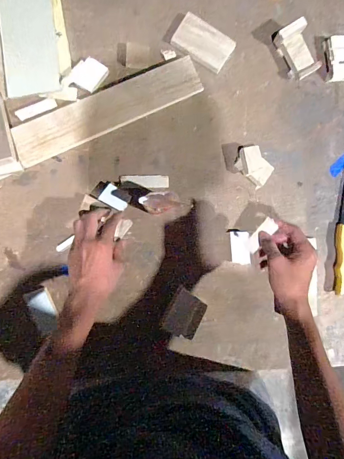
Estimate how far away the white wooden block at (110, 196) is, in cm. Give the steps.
Edge pixels: (103, 190), (126, 208)
Physical size ≈ 5.5 cm
Size in pixels = √((126 - 103)² + (208 - 190)²) = 29 px
Focal length ≈ 330 px
Distance from the camera = focal length · physical size / size in pixels = 330 · 5.5 / 29 = 62.6 cm
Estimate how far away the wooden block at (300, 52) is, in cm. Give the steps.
Edge pixels: (286, 25), (310, 74)
Physical size ≈ 10.8 cm
Size in pixels = √((310 - 286)² + (74 - 25)²) = 55 px
Distance from the camera = focal length · physical size / size in pixels = 330 · 10.8 / 55 = 64.8 cm
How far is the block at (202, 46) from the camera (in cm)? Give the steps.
Edge pixels: (178, 26), (228, 59)
Physical size ≈ 11.8 cm
Size in pixels = √((228 - 178)² + (59 - 26)²) = 60 px
Distance from the camera = focal length · physical size / size in pixels = 330 · 11.8 / 60 = 64.9 cm
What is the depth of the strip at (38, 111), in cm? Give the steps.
Edge pixels: (16, 117), (56, 101)
Physical size ≈ 7.8 cm
Size in pixels = √((56 - 16)² + (117 - 101)²) = 43 px
Distance from the camera = focal length · physical size / size in pixels = 330 · 7.8 / 43 = 59.9 cm
